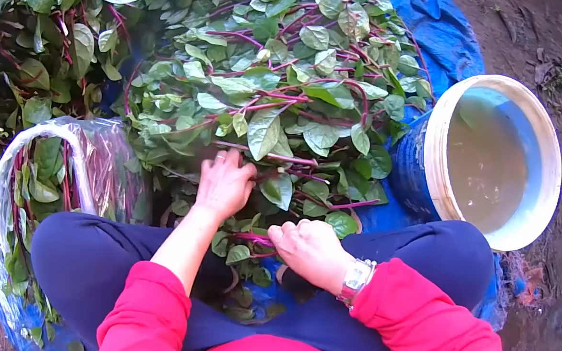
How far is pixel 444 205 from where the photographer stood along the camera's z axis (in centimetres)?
39.6

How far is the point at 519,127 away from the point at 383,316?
0.505 m

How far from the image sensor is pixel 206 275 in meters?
0.622

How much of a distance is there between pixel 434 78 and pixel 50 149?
89.9 centimetres

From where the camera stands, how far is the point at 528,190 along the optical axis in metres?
0.456

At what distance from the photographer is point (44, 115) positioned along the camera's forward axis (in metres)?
0.462

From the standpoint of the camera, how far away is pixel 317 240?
37.3 centimetres

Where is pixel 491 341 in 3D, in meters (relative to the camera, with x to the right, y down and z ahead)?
(0.233, 0.177, 0.224)

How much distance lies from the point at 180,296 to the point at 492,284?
0.827 m

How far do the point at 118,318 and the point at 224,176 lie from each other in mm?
273

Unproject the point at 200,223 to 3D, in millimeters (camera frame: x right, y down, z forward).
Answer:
(-114, 66, 403)

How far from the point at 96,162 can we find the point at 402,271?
1.602ft

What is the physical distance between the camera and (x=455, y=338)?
0.240m

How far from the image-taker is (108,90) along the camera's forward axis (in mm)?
673

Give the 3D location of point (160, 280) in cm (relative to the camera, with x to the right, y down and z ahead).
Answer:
(-13.9, 11.8, 30.4)

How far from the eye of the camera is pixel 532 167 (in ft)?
1.472

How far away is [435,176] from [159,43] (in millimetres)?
670

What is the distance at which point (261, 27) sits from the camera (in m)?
0.565
